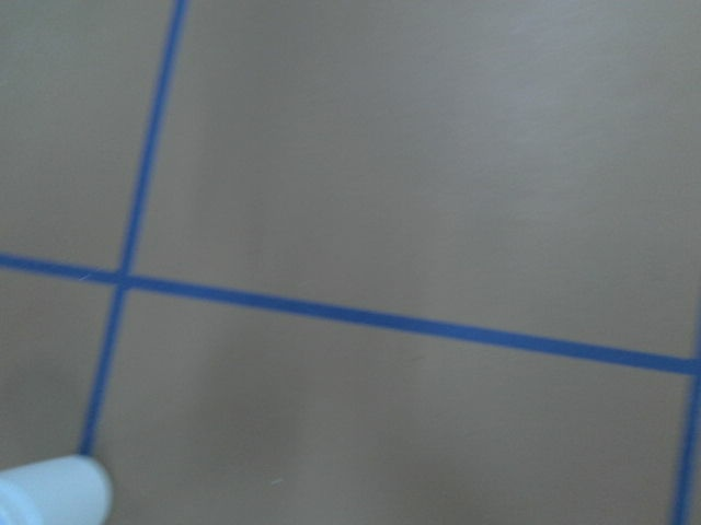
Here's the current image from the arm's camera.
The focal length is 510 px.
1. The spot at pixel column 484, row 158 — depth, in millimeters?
In this image, the depth of the spot at pixel column 484, row 158 is roughly 345 mm.
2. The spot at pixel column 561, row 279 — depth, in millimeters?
In this image, the depth of the spot at pixel column 561, row 279 is roughly 334 mm.
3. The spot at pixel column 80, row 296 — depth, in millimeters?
In this image, the depth of the spot at pixel column 80, row 296 is roughly 365 mm.
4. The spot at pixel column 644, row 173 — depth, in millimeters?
In this image, the depth of the spot at pixel column 644, row 173 is roughly 334 mm.
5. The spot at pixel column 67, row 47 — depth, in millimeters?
In this image, the depth of the spot at pixel column 67, row 47 is roughly 384 mm.
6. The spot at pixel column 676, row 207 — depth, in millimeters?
In this image, the depth of the spot at pixel column 676, row 207 is roughly 330 mm.
